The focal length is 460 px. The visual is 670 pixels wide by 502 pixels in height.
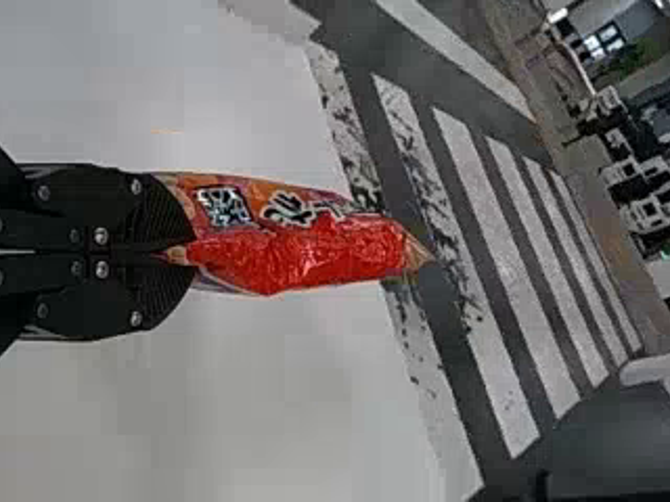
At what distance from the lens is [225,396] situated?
367mm

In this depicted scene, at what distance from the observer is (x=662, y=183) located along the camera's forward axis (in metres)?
8.03

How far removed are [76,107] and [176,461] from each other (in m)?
0.30

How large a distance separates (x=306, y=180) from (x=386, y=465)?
337 mm

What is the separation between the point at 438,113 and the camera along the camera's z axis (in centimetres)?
335.4

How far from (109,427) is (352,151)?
2.04 meters

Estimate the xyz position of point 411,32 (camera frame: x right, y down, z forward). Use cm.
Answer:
(62.7, -180.0, 371.5)

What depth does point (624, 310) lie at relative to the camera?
5316 mm

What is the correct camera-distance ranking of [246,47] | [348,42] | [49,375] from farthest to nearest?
[348,42] → [246,47] → [49,375]

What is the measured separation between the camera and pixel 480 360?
2.30 meters

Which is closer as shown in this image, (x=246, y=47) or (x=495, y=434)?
(x=246, y=47)

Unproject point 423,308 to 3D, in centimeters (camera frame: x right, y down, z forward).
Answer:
(41.3, 26.8, 211.9)

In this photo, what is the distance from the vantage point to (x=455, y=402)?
199.5cm

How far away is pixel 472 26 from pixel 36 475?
644.3cm

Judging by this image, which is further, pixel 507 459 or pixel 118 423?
pixel 507 459

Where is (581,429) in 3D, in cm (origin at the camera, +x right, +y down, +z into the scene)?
(158.4, 115.5, 291.7)

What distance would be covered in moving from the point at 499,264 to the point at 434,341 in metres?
1.19

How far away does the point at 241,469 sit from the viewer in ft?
1.16

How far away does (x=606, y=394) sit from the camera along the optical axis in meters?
3.56

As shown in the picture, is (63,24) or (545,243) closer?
(63,24)

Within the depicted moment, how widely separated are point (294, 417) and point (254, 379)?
0.174 feet

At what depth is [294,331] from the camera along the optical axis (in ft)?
1.48

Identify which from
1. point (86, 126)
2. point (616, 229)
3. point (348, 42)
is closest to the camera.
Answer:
point (86, 126)
